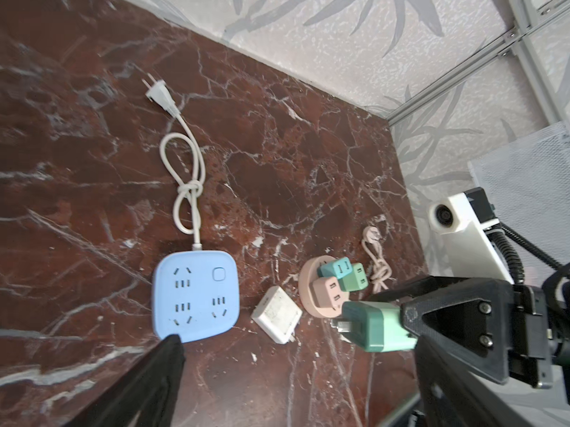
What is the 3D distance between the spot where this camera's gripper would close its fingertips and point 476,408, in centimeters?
5.6

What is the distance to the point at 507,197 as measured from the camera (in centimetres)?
56.2

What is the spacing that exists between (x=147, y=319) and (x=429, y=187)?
0.804 meters

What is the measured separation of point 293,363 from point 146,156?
360 millimetres

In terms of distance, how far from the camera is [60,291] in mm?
264

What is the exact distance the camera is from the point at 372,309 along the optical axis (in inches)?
6.60

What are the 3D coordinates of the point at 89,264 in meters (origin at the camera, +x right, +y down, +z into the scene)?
(-0.214, 0.052, 0.282)

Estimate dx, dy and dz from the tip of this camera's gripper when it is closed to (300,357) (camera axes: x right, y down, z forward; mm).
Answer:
(21, 167, 294)

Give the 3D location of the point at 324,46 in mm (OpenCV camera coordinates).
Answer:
(94, -367, 558)

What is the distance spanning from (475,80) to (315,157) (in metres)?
0.545

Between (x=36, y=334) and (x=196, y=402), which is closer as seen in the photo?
(x=36, y=334)

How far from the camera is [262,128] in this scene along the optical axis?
18.80 inches

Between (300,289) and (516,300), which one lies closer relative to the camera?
(516,300)

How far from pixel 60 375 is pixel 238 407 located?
0.639 feet

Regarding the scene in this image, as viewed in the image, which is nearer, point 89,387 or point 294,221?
point 89,387

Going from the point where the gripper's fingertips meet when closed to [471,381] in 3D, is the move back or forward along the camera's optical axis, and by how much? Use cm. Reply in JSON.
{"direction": "back", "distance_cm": 2.9}

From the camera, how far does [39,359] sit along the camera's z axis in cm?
24.3

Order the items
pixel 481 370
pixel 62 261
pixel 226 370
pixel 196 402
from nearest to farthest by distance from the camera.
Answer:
1. pixel 481 370
2. pixel 62 261
3. pixel 196 402
4. pixel 226 370

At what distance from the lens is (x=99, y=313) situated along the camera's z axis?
0.275m

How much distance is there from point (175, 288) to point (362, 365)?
0.375 metres

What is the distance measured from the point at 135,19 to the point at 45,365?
17.52 inches

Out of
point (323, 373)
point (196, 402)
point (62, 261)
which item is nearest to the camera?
point (62, 261)

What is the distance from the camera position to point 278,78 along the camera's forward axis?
545mm

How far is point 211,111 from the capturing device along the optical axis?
0.422 meters

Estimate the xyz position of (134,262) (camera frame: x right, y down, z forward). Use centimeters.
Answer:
(-18.0, 5.6, 30.4)

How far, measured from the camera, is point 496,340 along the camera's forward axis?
159 mm

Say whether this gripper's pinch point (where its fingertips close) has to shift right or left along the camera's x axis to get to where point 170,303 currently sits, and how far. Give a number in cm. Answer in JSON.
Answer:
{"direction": "left", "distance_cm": 13.5}
